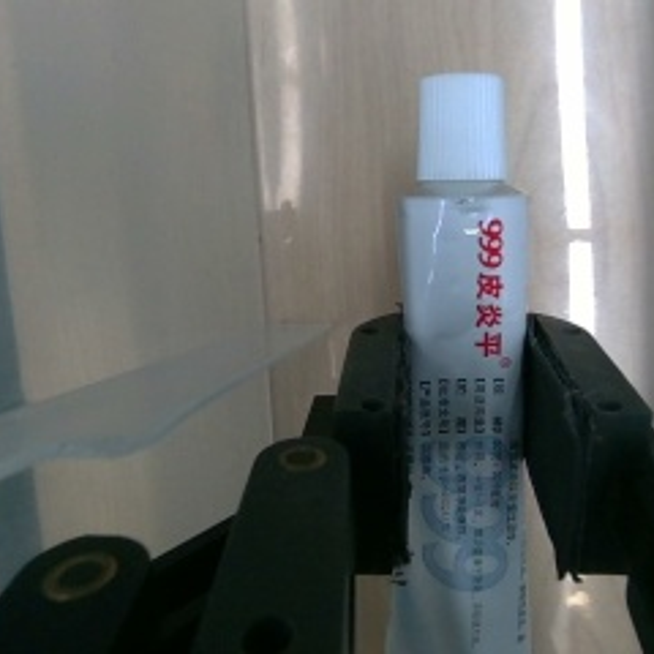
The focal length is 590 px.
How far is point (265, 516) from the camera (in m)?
0.061
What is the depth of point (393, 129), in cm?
13.1
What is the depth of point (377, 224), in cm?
13.4
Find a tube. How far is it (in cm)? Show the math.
Location: (459, 592)
Endpoints: (410, 363), (521, 363)
Size in the image = 521 - 410 = 111 px
True size ~ 1.8 cm
Distance from the camera = focal length * true size / size in the image = 590 * 1.8 / 111 = 9.6 cm
